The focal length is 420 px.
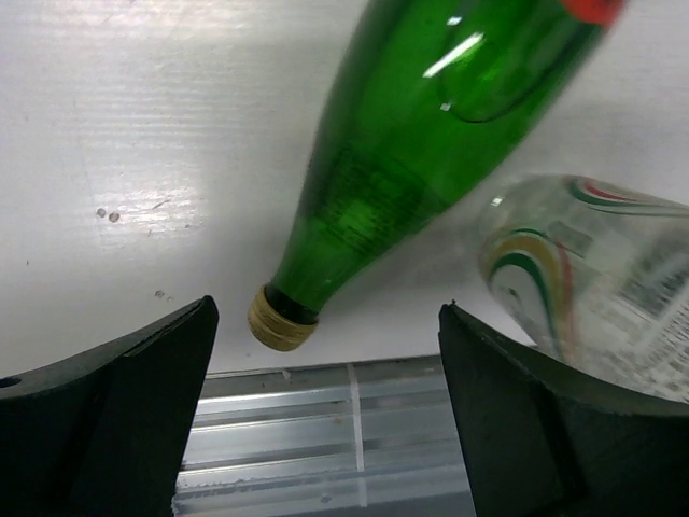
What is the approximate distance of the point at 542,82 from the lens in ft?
0.381

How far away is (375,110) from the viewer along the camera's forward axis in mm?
128

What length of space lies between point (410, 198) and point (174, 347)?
3.31 inches

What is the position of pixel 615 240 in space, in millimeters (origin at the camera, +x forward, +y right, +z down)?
(118, 77, -6)

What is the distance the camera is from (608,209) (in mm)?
130

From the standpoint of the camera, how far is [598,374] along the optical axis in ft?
0.377

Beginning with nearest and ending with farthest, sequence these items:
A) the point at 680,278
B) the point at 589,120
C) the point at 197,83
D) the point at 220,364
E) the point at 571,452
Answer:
1. the point at 571,452
2. the point at 680,278
3. the point at 197,83
4. the point at 589,120
5. the point at 220,364

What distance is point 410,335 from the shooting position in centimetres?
21.6

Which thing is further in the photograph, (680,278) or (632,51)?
(632,51)

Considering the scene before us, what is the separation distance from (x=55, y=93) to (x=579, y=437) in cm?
19.4

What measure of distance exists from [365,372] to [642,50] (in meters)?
0.191

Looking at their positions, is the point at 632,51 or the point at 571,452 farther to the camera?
the point at 632,51

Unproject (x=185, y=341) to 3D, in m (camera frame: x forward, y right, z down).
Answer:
(0.123, -0.046, 0.024)

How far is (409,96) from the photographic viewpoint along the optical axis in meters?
0.121

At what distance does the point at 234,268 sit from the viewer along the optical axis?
191mm

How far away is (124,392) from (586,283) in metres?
0.121

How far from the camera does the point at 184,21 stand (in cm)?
15.3

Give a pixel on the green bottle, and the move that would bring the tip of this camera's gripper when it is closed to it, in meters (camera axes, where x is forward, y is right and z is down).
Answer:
(415, 172), offset (-0.018, 0.028, -0.045)
